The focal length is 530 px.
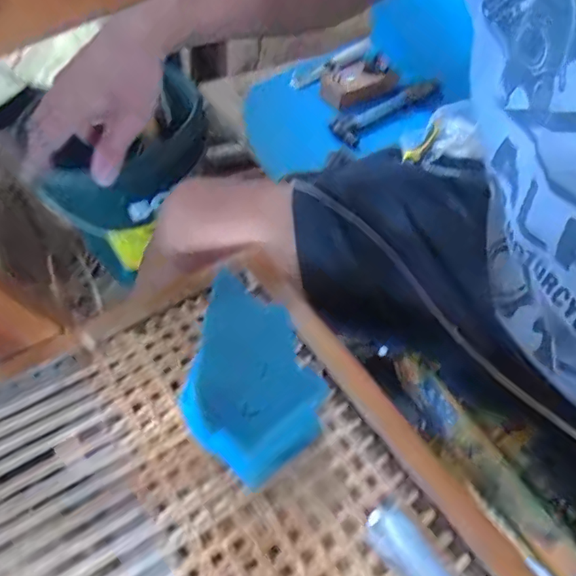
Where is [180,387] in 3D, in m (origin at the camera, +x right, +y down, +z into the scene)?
(-0.080, 0.074, 0.392)

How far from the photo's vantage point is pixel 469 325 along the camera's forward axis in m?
0.478

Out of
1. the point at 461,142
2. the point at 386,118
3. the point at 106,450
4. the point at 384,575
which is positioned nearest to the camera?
the point at 384,575

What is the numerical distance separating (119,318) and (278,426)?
0.189 meters

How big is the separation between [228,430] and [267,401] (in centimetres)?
3.1

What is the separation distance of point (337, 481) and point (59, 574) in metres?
0.178

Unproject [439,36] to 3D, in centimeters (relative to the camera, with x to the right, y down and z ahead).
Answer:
(24.8, -41.3, 87.0)

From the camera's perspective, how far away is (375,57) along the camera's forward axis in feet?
2.809

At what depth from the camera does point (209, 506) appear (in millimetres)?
343

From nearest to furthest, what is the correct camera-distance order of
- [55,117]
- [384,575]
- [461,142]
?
[384,575], [55,117], [461,142]

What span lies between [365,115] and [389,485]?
634mm

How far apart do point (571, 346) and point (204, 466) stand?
23.9cm

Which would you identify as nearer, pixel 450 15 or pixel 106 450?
pixel 106 450

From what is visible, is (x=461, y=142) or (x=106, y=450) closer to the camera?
(x=106, y=450)

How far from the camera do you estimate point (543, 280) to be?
291mm

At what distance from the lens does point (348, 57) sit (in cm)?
91.0

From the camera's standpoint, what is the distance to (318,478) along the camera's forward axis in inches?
13.89

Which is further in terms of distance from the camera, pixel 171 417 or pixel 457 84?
pixel 457 84

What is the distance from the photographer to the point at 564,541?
40.7 centimetres

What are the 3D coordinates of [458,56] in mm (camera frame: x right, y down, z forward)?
(282, -384, 879)

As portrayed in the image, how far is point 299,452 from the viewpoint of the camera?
360 mm

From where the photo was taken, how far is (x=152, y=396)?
1.289ft

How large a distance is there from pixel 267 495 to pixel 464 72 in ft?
2.608
